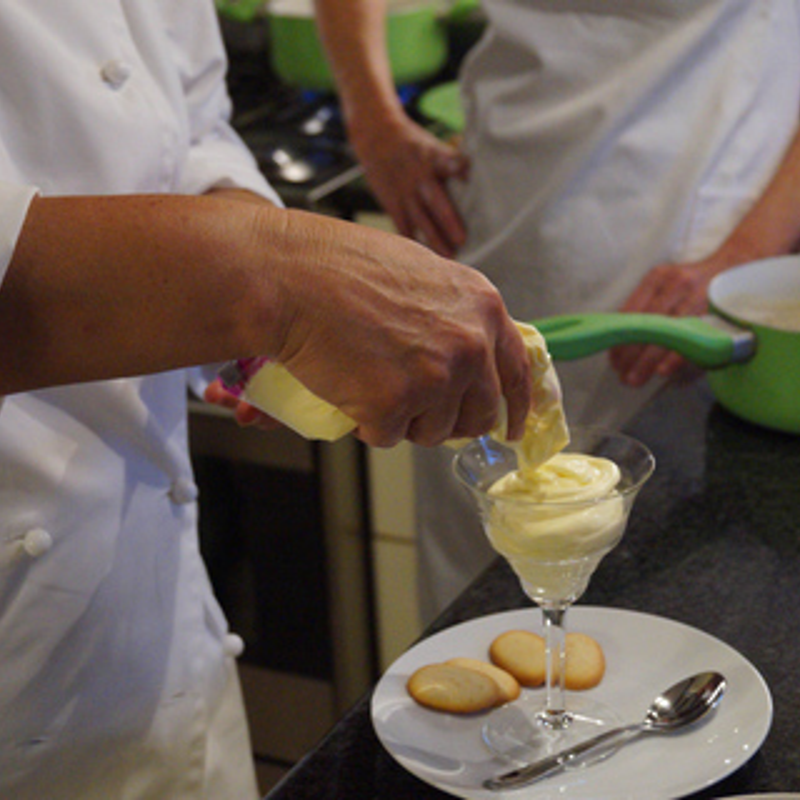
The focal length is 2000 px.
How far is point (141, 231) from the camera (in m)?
1.00
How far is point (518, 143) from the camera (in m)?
1.75
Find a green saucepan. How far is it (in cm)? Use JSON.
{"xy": [796, 356], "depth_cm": 139.5}
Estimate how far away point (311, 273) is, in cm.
100.9
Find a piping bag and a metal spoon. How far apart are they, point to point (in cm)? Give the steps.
Piping bag: at (338, 423), depth ≈ 106.9 cm
Metal spoon: at (656, 721), depth ≈ 109.8 cm
Gap across the image ≈ 23.9 cm
Depth gap = 109.8 − 106.9 = 2.9 cm
Straight-line distance = √(gap across the image² + depth gap²) = √(23.9² + 2.9²) = 24.1 cm
